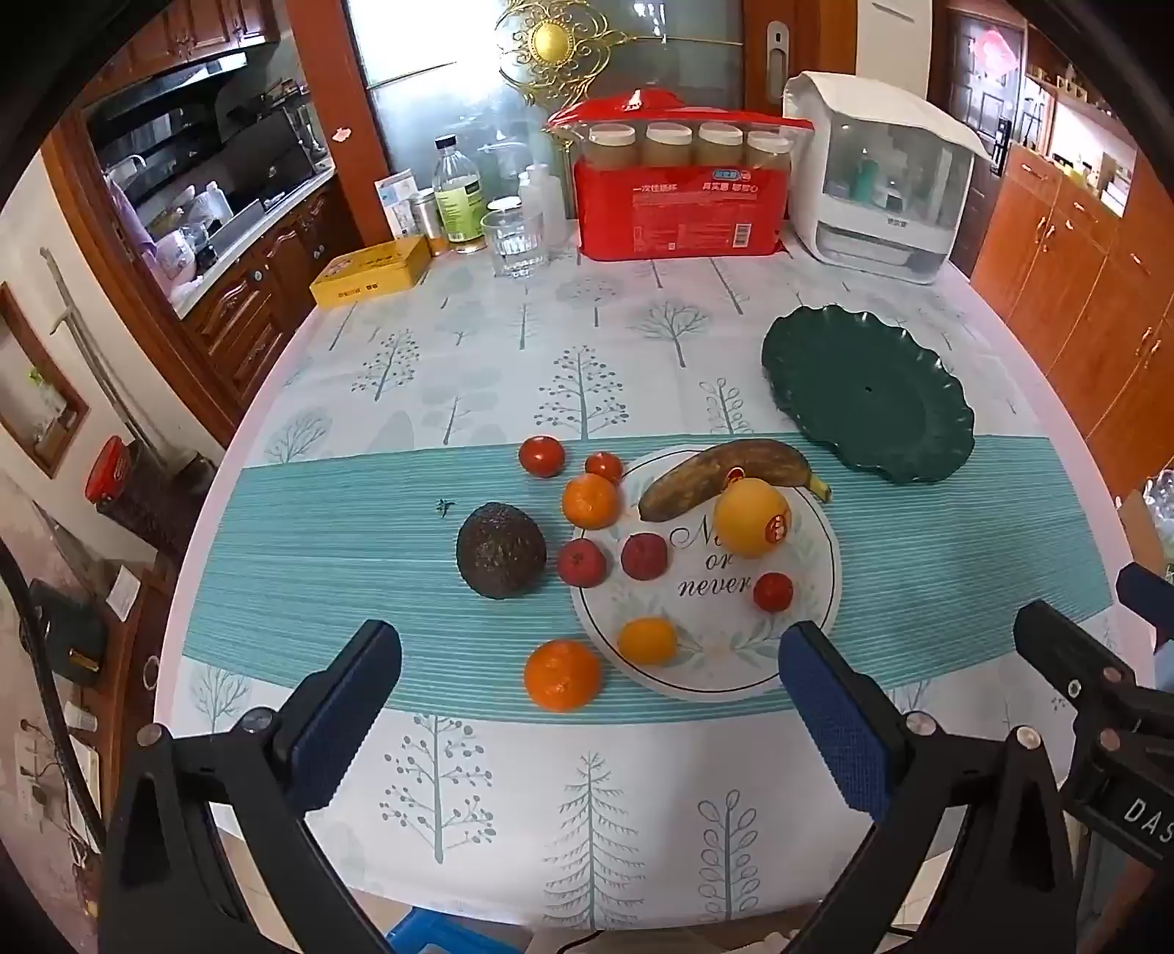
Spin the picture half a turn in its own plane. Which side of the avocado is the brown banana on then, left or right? left
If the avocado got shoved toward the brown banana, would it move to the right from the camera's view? yes
